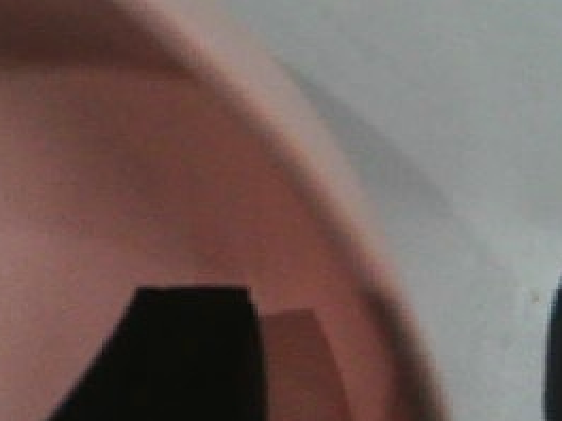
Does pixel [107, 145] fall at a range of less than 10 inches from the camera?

Yes

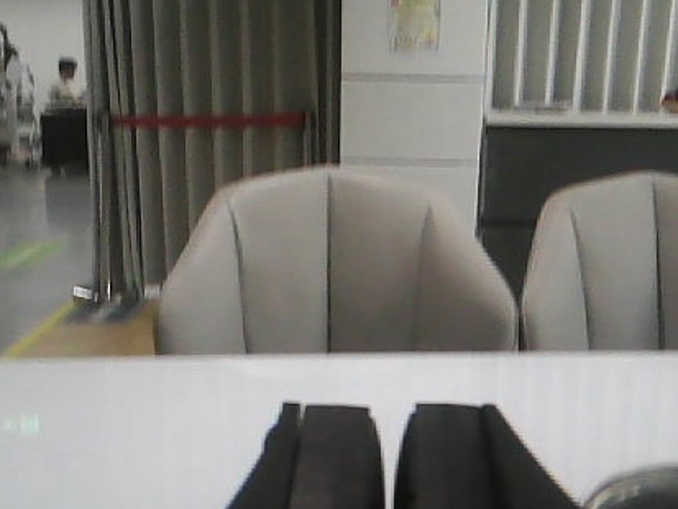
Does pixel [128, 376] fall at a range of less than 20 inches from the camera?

No

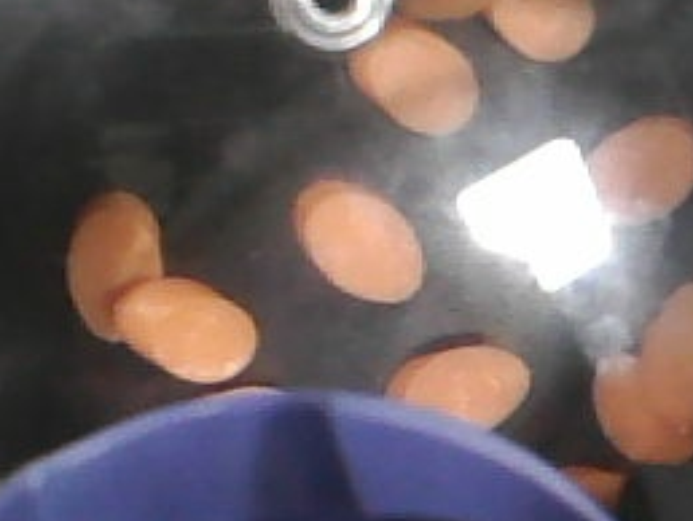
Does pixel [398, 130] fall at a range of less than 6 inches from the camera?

No

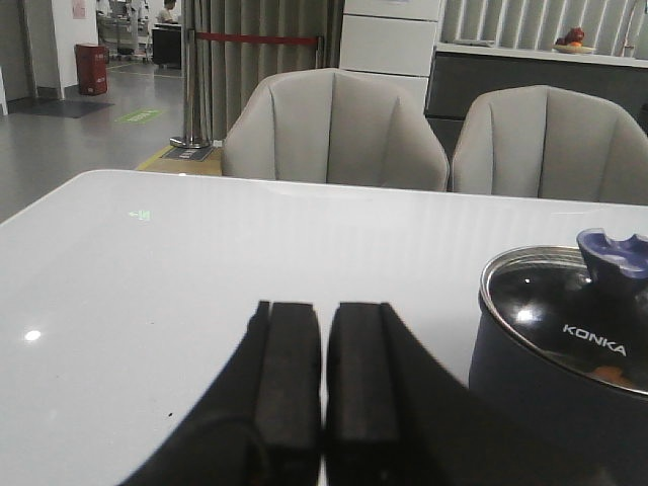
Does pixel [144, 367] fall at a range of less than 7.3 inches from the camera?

No

